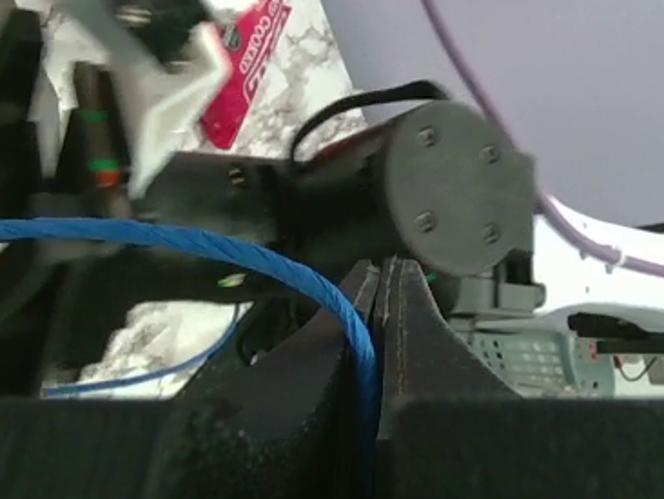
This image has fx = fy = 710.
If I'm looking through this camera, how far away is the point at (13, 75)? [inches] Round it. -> 10 in
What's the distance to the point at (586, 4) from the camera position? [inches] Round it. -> 29 in
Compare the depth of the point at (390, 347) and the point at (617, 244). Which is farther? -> the point at (617, 244)
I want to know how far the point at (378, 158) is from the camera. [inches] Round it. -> 9 in
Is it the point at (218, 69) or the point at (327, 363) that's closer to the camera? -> the point at (327, 363)
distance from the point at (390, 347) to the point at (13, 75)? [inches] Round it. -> 8 in
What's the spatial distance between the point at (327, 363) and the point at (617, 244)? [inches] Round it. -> 13 in
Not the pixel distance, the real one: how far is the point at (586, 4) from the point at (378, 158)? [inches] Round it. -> 25 in
